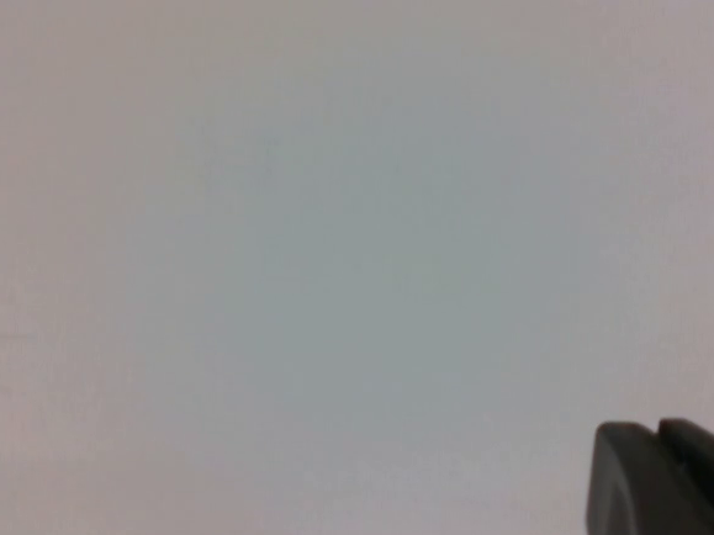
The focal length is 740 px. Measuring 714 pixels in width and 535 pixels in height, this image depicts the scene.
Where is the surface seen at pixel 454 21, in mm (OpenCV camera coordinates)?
(43, -109, 333)

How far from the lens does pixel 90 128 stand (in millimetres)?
337

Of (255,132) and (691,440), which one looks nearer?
(691,440)

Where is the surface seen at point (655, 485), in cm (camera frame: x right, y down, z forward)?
(3.5, 2.6, 8.8)

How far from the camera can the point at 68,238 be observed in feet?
1.12

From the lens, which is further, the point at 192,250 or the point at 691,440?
the point at 192,250

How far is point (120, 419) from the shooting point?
1.142 feet

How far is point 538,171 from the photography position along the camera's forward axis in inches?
13.34

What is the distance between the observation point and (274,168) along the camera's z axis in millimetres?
338

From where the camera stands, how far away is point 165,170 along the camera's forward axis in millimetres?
338

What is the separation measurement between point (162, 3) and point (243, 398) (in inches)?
7.15

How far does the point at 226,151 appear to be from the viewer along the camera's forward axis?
33.7 centimetres

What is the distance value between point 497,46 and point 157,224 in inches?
6.79

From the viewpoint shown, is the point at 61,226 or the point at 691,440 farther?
the point at 61,226

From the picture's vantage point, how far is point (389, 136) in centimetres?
33.6

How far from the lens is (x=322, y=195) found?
33.9 cm

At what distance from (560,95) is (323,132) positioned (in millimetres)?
107

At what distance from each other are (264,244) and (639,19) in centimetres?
19.5

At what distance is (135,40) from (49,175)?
0.07 m

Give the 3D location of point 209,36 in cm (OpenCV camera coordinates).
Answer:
(-6.5, -10.2, 33.4)

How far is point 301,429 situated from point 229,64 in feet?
0.56
